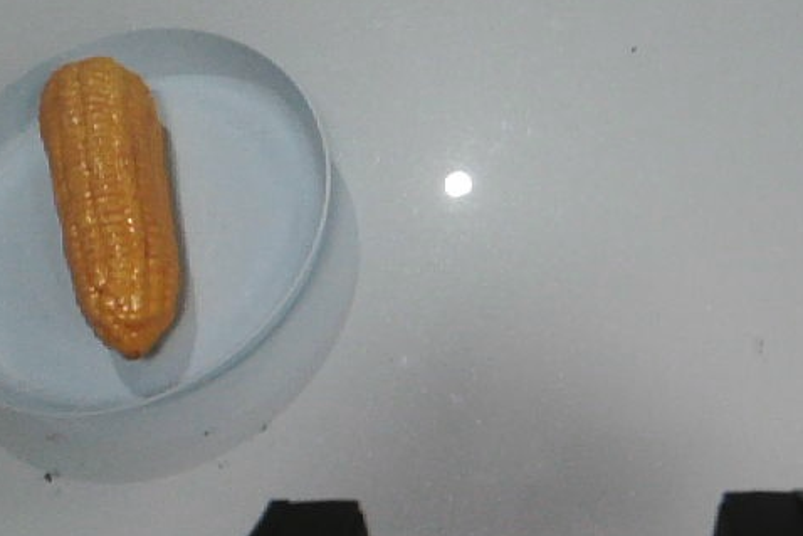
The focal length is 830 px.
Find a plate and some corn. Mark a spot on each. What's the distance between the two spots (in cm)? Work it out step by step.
Plate: pixel (249, 155), depth: about 38.0 cm
Corn: pixel (103, 135), depth: about 33.8 cm
Gap across the image: about 4.5 cm
Depth gap = 38.0 - 33.8 = 4.2 cm
Total distance = sqrt(gap across the image^2 + depth gap^2) = sqrt(4.5^2 + 4.2^2) = 6.2 cm
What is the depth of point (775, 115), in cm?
36.6
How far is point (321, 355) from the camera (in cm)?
34.3
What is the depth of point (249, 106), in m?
0.390
